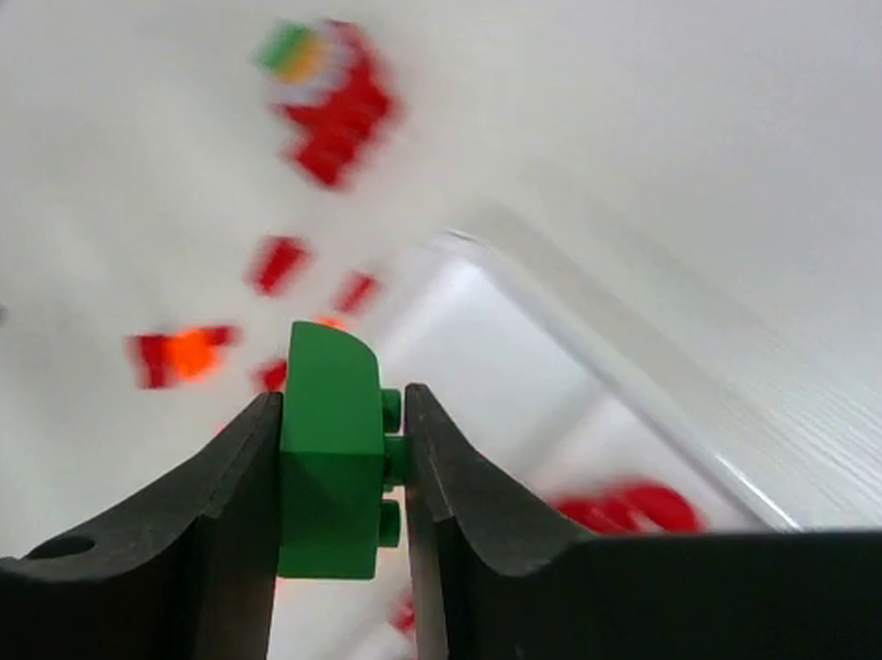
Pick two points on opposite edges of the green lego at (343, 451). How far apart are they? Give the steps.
Actual span ≈ 4.9 cm
Endpoints: (342, 579), (345, 332)
Span in the image = √((345 − 342)² + (579 − 332)²) = 247 px
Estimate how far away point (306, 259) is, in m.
0.417
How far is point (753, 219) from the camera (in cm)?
32.0
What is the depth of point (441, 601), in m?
0.065
